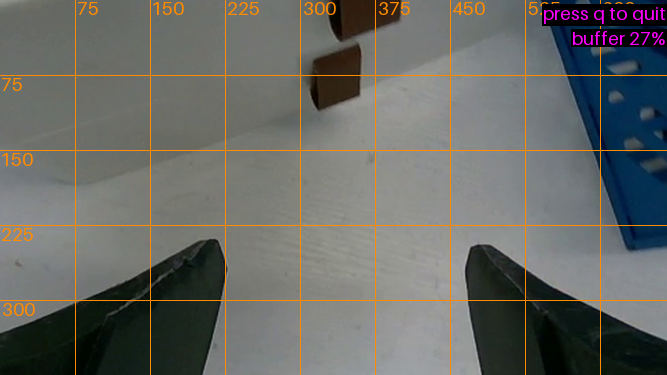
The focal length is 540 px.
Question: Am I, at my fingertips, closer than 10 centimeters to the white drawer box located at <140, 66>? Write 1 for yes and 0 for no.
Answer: 1

